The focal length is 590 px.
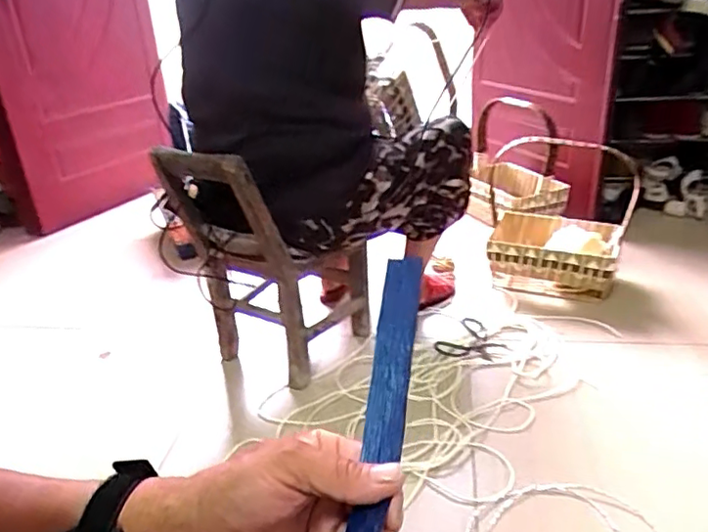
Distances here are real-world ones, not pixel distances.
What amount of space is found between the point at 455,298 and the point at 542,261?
0.840 feet

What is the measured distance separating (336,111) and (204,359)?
131.3 cm

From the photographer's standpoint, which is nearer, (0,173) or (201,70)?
(201,70)

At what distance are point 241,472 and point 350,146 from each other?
0.980 metres

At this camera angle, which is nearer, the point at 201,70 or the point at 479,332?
the point at 201,70

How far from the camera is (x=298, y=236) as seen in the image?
1.265 m

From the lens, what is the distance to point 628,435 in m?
1.278

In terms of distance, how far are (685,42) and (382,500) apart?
2.327 metres

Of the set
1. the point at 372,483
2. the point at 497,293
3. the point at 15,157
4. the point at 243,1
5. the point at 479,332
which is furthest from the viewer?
the point at 15,157

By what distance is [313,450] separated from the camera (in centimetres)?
32.1

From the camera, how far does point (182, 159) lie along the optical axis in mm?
1107

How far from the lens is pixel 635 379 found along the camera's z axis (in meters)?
1.359

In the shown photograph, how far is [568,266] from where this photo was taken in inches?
62.06

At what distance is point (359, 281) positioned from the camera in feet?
4.937

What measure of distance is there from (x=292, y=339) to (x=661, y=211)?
1571 mm

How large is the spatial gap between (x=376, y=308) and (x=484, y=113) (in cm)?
97.5

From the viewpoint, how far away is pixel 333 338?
156.5 cm

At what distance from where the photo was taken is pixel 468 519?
100.2 cm

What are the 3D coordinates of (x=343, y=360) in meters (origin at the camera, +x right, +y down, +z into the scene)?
(-0.026, 0.238, 1.500)

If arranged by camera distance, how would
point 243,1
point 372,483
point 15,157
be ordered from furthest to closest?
point 15,157
point 243,1
point 372,483

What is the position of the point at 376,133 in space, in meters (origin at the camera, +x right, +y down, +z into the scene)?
(0.053, -0.318, 1.427)

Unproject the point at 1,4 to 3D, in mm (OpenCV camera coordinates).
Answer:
(-1221, -906, 2061)

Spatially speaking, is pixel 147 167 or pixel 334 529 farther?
pixel 147 167
